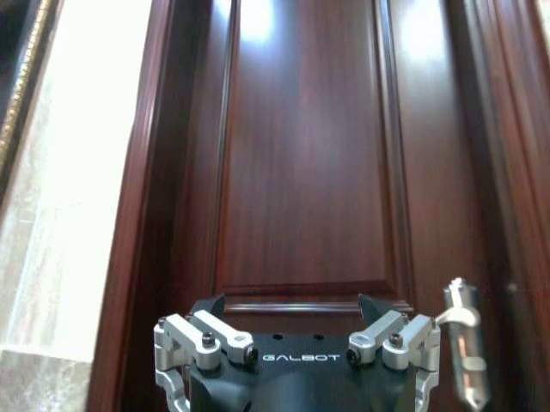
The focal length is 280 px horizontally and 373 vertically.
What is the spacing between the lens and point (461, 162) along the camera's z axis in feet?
1.64

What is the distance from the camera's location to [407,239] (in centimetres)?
51.0

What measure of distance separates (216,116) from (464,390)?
703mm

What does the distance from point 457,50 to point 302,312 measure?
0.49m

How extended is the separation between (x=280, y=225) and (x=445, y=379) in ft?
1.19

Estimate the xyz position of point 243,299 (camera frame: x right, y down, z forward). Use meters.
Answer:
(-0.078, 0.146, 0.618)

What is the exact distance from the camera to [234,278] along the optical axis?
2.095ft

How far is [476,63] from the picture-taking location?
1.481ft

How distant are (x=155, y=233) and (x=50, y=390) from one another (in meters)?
0.34

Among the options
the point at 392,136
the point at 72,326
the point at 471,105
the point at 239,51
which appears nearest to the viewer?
the point at 471,105

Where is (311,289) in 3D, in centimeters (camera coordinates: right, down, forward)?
(6.6, 11.8, 56.2)

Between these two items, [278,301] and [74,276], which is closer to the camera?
[278,301]

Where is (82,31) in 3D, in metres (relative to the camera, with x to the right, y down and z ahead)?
(-0.729, -0.499, 1.027)

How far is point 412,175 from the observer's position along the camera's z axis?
0.53m

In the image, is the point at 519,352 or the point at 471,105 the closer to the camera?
the point at 519,352

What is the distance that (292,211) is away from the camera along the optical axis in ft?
2.02

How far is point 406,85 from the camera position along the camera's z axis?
1.881 feet

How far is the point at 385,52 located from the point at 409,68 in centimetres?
6.1

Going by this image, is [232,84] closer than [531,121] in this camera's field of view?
No

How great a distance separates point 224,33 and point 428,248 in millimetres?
715

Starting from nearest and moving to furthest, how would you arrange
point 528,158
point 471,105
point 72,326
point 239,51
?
1. point 528,158
2. point 471,105
3. point 72,326
4. point 239,51

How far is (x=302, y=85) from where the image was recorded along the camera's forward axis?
68.1 cm

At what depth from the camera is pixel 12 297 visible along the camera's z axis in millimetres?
778
